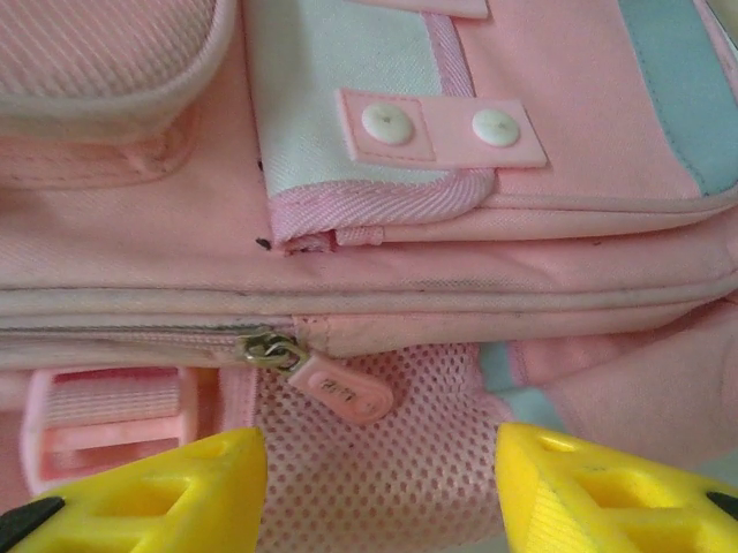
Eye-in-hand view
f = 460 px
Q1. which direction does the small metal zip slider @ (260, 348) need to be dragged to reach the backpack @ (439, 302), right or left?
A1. Right.

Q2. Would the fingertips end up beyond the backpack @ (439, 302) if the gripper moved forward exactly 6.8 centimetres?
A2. Yes.

